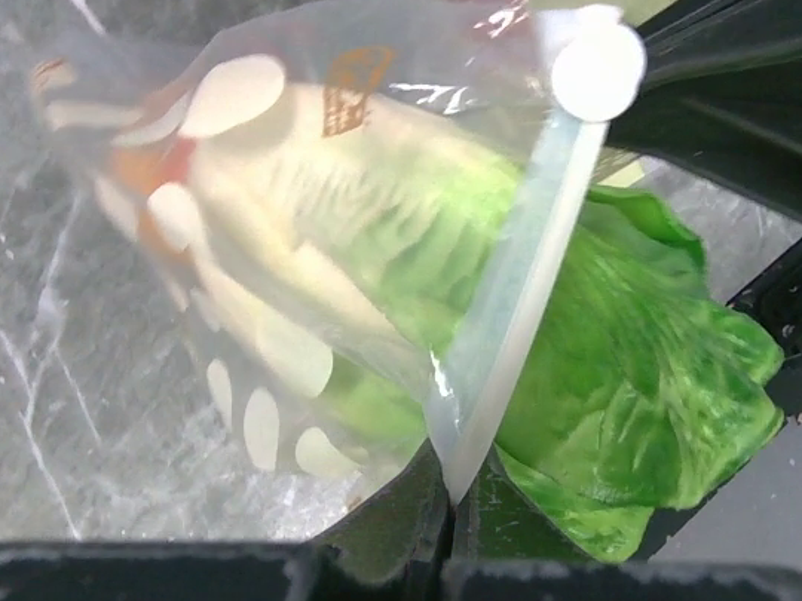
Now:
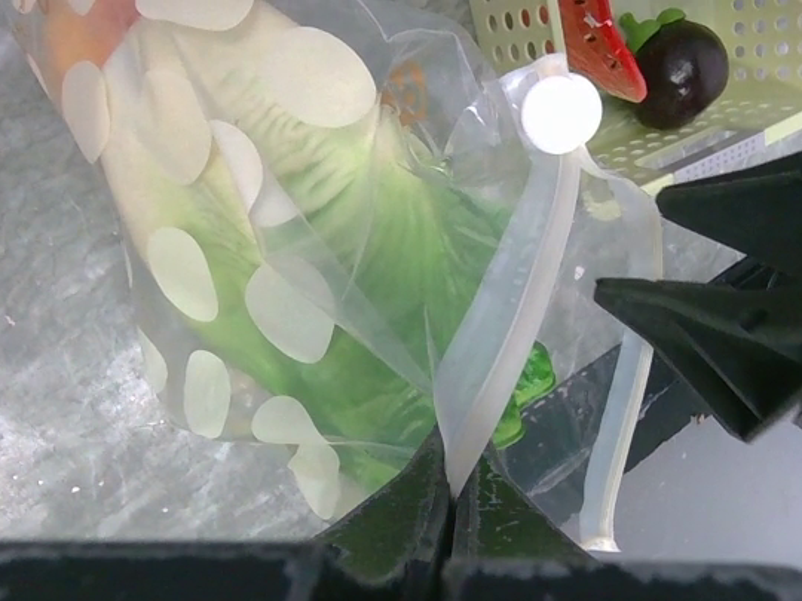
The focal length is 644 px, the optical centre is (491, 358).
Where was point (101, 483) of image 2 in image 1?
[191, 533]
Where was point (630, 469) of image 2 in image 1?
[726, 482]
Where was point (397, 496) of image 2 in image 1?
on the gripper
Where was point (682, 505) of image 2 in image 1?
out of view
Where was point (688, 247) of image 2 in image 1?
[725, 240]
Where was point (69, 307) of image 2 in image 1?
[146, 385]
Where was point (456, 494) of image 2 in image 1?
on the gripper
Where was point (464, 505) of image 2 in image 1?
on the gripper
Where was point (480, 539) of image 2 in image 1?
on the gripper
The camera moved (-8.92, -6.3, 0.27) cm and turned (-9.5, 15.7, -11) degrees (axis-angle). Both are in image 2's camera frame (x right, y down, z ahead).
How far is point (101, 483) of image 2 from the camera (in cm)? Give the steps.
In image 1: (191, 533)
Lens distortion: small
With the camera's turn undone = (191, 533) rotated by (9.5, -15.7, 11) degrees = (-74, 357)
Disparity in x = -74 - 101 = -175 px
Pixels from centre = -74 - 491 = -565 px
Depth = (focal length * move right - pixels from centre * move ahead) / disparity = (644 * (-8.92) - (-565) * 0.27) / (-175) = (-5744.48 - (-152.55)) / (-175) = -5591.93 / (-175) = 32.0 cm
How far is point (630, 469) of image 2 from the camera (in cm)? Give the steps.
In image 1: (726, 482)
Lens distortion: small
With the camera's turn undone = (726, 482) rotated by (9.5, -15.7, 11) degrees = (522, 393)
Disparity in x = 522 - 630 = -108 px
Pixels from centre = 522 - 491 = 31 px
Depth = (focal length * move right - pixels from centre * move ahead) / disparity = (644 * (-8.92) - 31 * 0.27) / (-108) = (-5744.48 - 8.37) / (-108) = -5752.85 / (-108) = 53.3 cm
